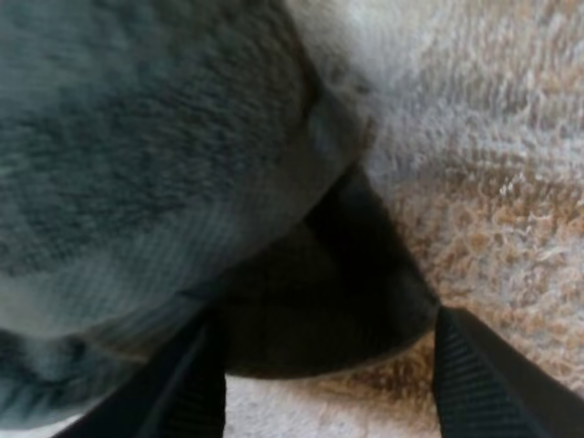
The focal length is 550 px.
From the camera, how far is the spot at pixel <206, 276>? 129 mm.
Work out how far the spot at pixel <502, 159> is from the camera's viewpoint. 133 mm.
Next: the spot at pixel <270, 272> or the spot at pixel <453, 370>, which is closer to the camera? The spot at pixel <453, 370>.
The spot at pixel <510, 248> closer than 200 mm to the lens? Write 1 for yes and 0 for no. 1
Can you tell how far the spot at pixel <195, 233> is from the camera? 122 mm.
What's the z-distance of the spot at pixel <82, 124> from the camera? 110 mm.
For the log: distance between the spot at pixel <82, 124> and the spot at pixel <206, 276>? 42 mm.
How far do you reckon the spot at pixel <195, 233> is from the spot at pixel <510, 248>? 76 mm.
